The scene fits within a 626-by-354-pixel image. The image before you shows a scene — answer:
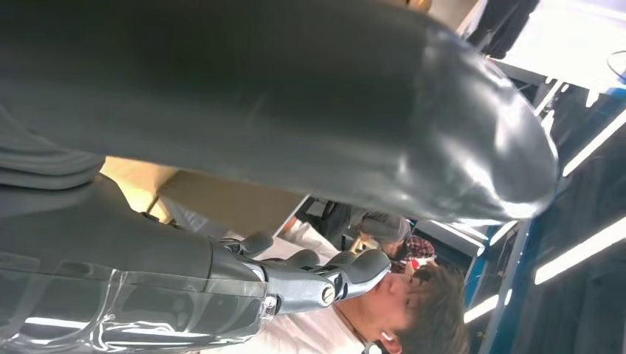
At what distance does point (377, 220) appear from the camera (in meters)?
2.678
